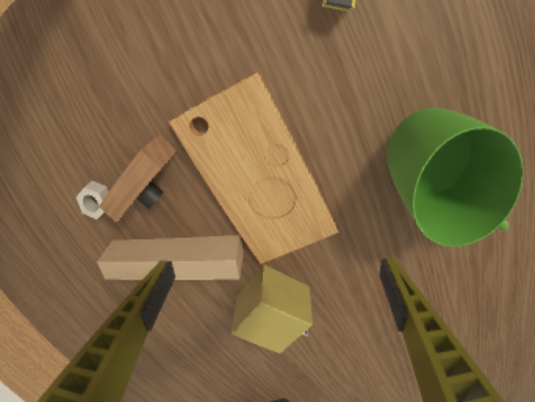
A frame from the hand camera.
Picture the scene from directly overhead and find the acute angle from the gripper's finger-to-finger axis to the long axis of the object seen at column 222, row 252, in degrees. 3 deg.
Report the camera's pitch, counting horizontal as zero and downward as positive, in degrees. 62 deg.
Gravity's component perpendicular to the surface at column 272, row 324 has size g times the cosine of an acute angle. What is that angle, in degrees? 0 deg.
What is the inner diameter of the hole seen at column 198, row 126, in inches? 0.7 inches.
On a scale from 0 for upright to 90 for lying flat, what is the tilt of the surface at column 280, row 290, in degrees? 0 deg.
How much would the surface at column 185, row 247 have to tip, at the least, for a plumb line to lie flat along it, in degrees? 0 deg.
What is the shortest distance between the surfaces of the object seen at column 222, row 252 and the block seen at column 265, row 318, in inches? 1.0 inches.
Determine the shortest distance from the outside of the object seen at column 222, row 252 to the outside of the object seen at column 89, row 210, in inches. 1.4 inches.
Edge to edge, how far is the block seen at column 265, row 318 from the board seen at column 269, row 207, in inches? 0.3 inches.
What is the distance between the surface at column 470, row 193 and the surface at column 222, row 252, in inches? 9.4 inches.
